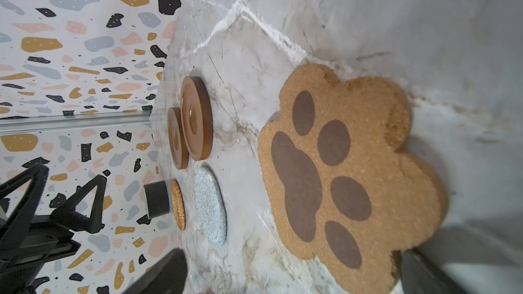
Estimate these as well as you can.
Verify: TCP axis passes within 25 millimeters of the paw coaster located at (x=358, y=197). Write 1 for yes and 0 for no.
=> 0
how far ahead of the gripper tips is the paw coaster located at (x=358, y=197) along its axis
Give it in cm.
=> 1.7
